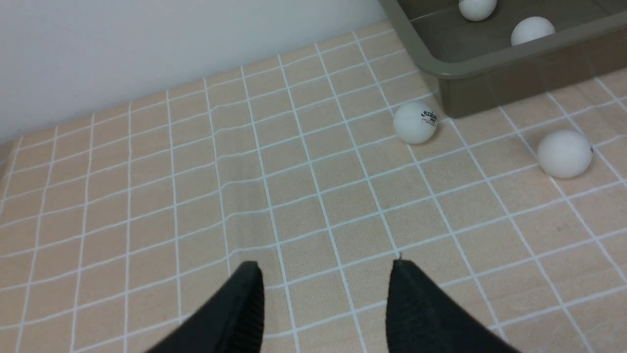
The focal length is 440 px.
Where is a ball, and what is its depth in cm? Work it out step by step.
Location: (565, 147)
Edge pixels: (564, 130), (564, 178)
Apparent span = 178 - 130 = 48 px
True span ≈ 3.9 cm
Distance = focal length · true span / apparent span = 440 · 3.9 / 48 = 35.8 cm
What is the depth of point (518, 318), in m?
0.313
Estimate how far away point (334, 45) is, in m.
0.531
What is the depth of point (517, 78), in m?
0.383
